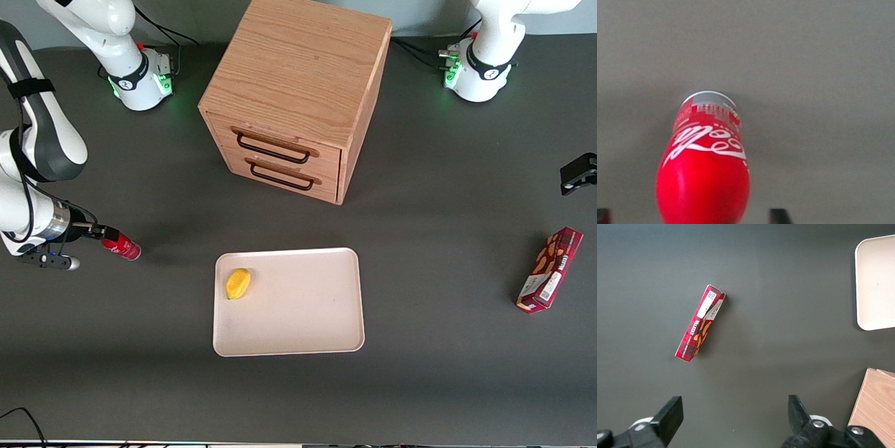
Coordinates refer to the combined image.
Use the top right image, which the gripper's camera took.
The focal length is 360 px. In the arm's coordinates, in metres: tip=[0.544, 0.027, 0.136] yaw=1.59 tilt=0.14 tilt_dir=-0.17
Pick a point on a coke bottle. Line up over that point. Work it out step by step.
Coke bottle: pixel (701, 182)
Spot straight below the gripper: (685, 222)
Gap right in the image ~ 0.007 m
Gap up in the image ~ 0.017 m
Image right, in the arm's axes = (cos(yaw), sin(yaw)) = (cos(1.59), sin(1.59)) = (-0.019, 1.000)
Image up, in the arm's axes = (-sin(yaw), cos(yaw)) = (-1.000, -0.019)
Move = gap right * image right + gap up * image up = 0.007 * (-0.019, 1.000) + 0.017 * (-1.000, -0.019) = (-0.017, 0.007) m
New position = tip + move = (0.544, 0.027) + (-0.017, 0.007) = (0.527, 0.034) m
Length of the move = sqrt((-0.017)**2 + 0.007**2) = 0.018 m
Lined up to begin with (within 0.02 m)? 0.018 < 0.02, so yes
